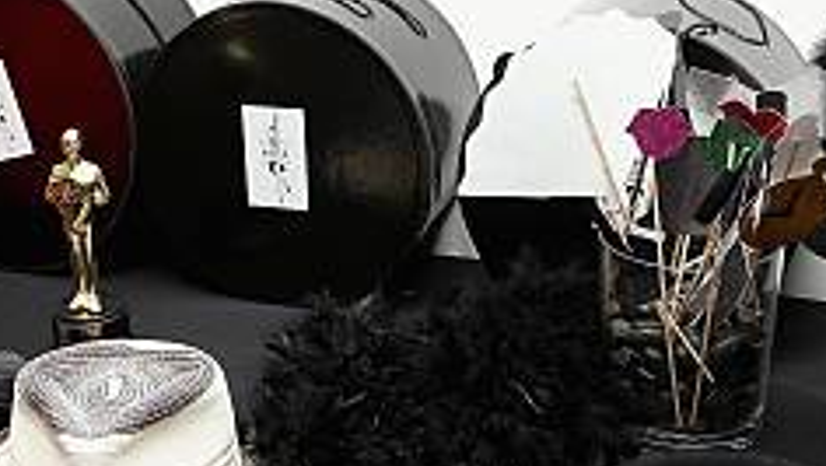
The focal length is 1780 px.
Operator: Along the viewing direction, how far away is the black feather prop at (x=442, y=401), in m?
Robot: 1.56m
